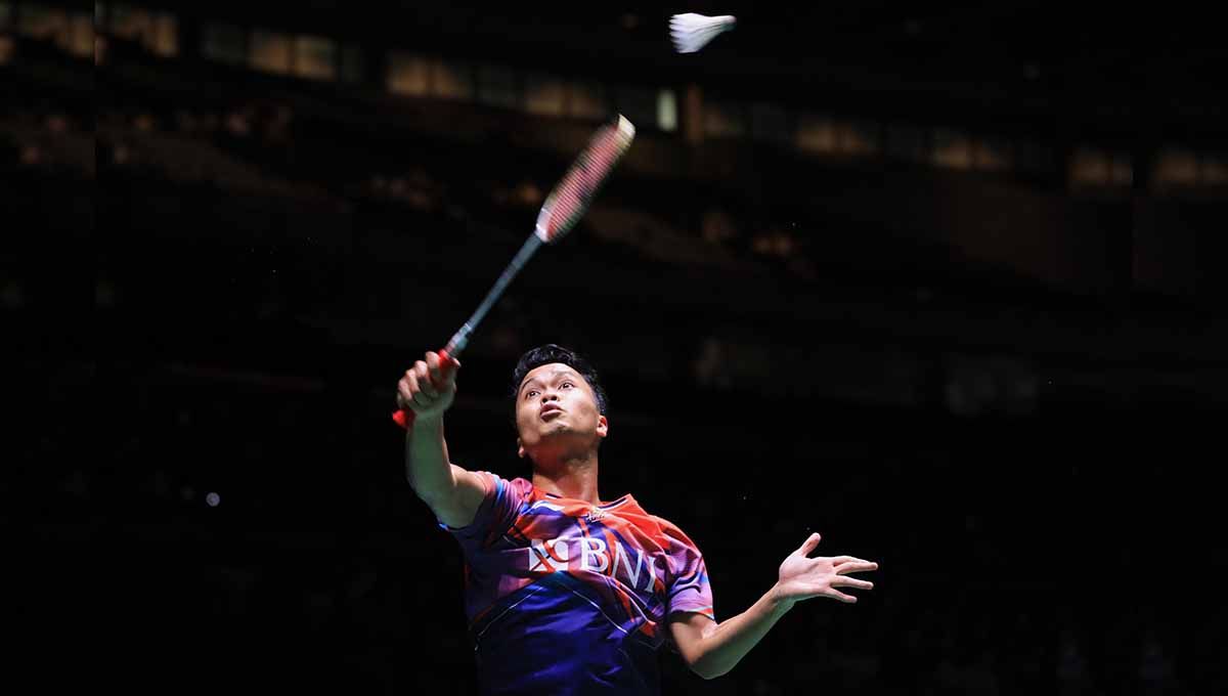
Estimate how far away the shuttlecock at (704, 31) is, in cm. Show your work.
Edges: (669, 21), (735, 20)
Actual span ≈ 21.1 cm
Apparent span = √((735 − 669)² + (21 − 20)²) = 66 px
Focal length ≈ 3150 px
Distance = focal length × actual span / apparent span = 3150 × 21.1 / 66 = 1007.0 cm
